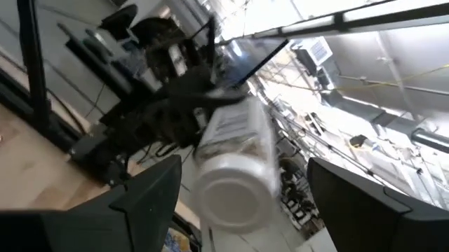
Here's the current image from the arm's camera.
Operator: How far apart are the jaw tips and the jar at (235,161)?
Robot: Approximately 0.7 cm
